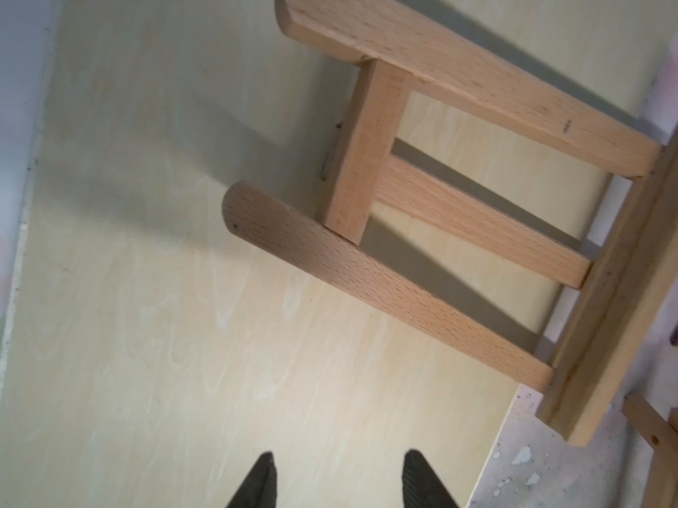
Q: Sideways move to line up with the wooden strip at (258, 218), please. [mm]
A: Left by 31 millimeters
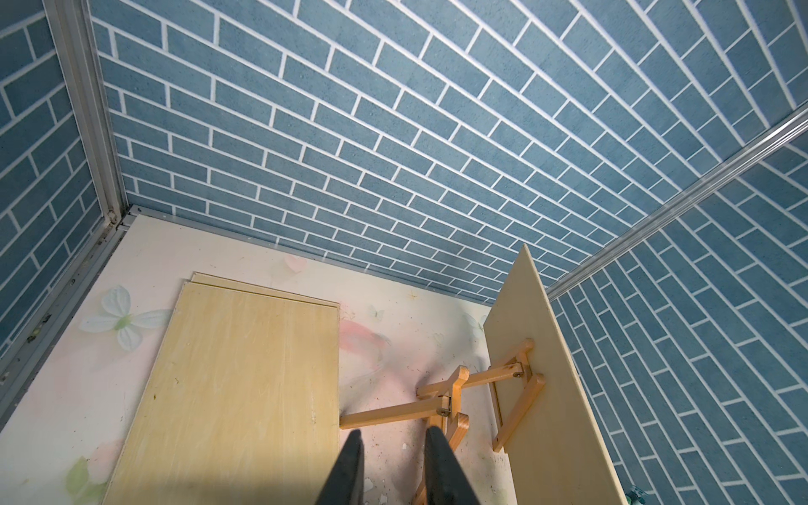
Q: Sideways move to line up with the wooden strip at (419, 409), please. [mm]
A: Right by 38 millimeters
